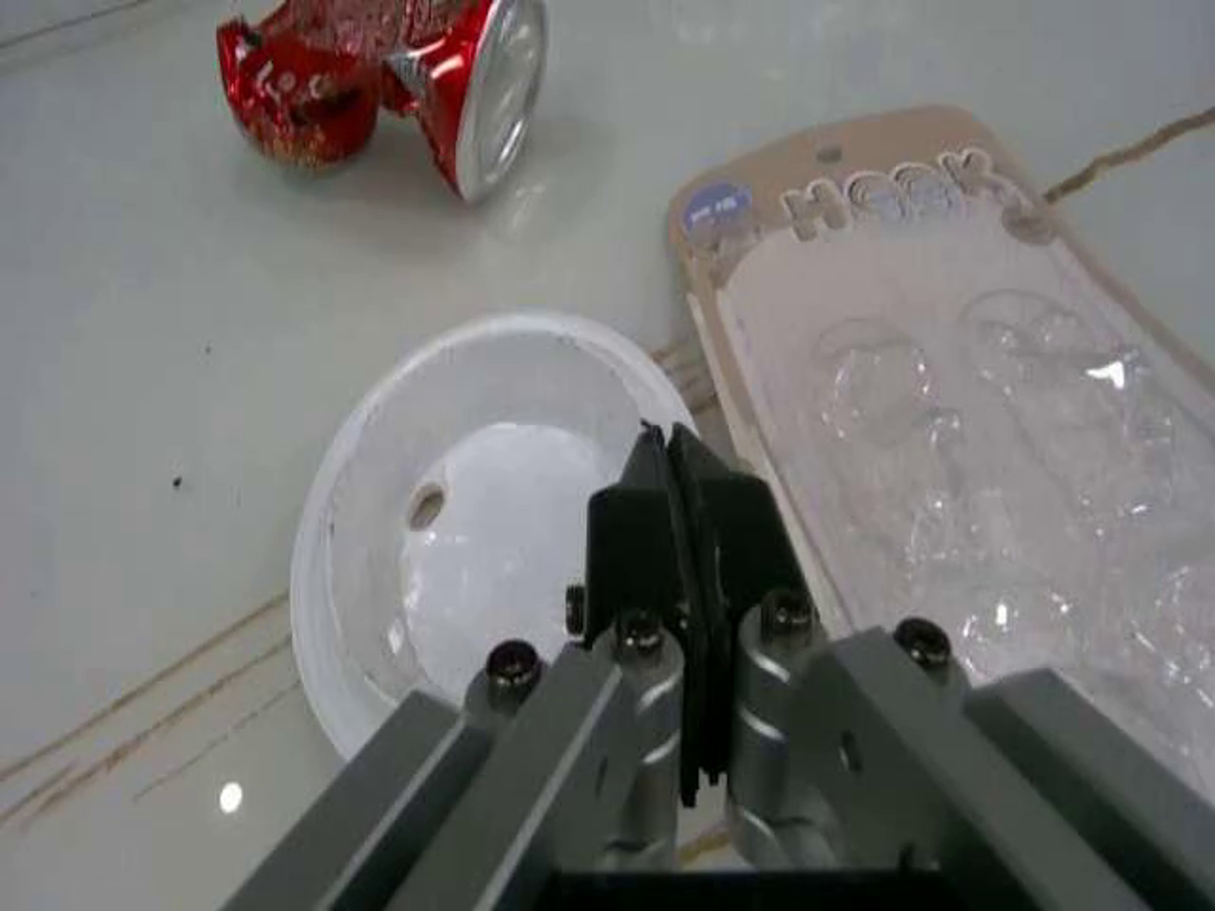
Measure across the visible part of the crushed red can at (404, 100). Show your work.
Physical span ≈ 11.3 cm
Opposite edges: (226, 100), (534, 100)
Span in pixels = 534 − 226 = 308 px
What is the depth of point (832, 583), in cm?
13.8
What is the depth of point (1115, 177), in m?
0.180
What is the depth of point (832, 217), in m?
0.188
